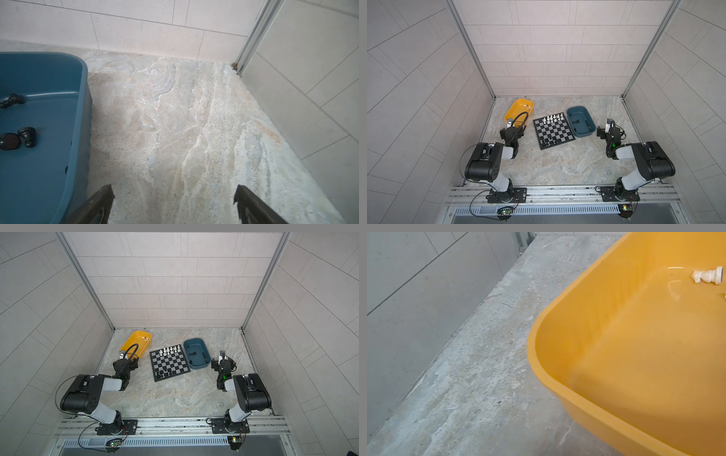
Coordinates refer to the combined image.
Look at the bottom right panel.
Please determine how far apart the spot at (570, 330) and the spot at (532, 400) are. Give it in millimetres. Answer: 65 mm
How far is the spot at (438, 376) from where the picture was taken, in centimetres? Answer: 26.5 cm
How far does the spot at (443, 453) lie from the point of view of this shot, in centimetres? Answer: 20.5 cm
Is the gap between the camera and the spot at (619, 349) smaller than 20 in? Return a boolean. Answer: true
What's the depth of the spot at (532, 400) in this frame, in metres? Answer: 0.212 m
